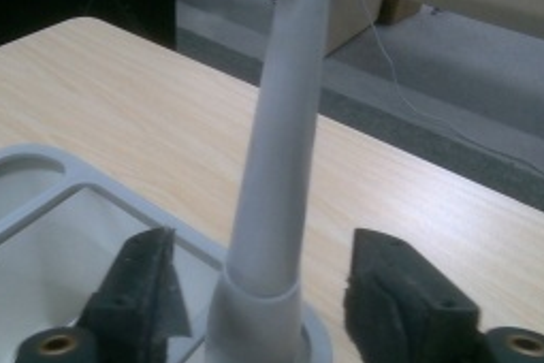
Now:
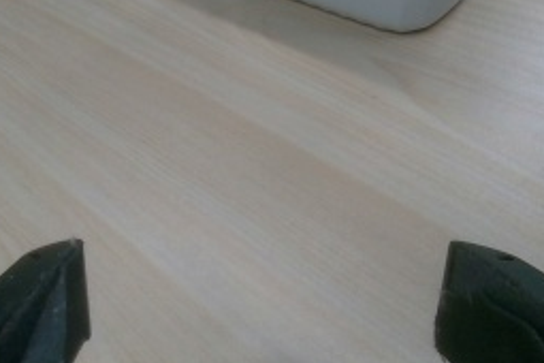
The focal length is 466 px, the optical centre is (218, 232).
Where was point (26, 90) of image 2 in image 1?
out of view
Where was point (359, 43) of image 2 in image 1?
out of view
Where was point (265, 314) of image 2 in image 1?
out of view
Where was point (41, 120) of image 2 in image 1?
out of view
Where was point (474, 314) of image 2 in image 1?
on the gripper
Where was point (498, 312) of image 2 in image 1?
on the gripper
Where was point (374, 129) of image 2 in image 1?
out of view
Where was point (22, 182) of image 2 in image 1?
out of view
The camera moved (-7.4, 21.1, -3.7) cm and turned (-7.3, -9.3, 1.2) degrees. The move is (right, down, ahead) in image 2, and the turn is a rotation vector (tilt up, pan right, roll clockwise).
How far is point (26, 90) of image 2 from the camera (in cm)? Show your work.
In image 1: out of view, so can't triangulate
Depth by eye ≈ 25.1 cm
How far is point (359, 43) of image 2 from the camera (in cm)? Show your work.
In image 1: out of view, so can't triangulate
Depth by eye ≈ 23.7 cm
